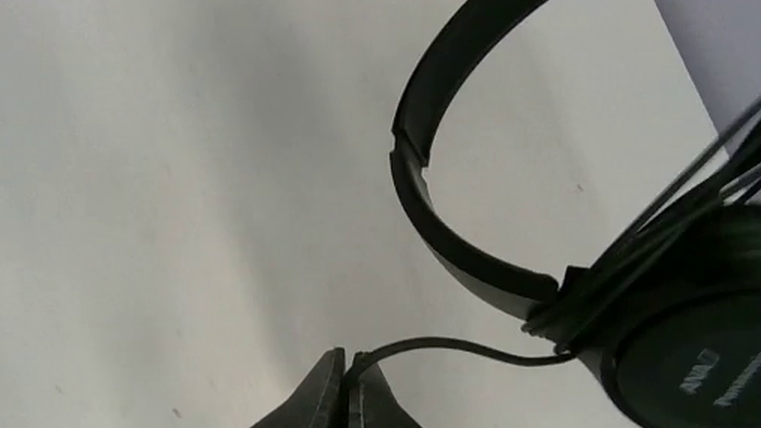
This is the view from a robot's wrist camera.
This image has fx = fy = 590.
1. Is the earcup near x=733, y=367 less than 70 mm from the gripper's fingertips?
no
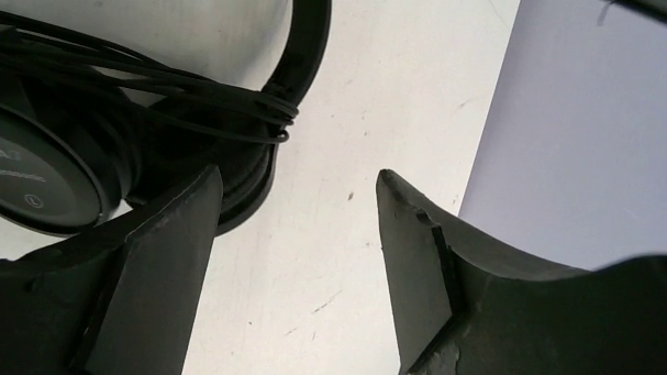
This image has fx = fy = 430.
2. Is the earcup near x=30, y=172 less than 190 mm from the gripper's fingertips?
yes
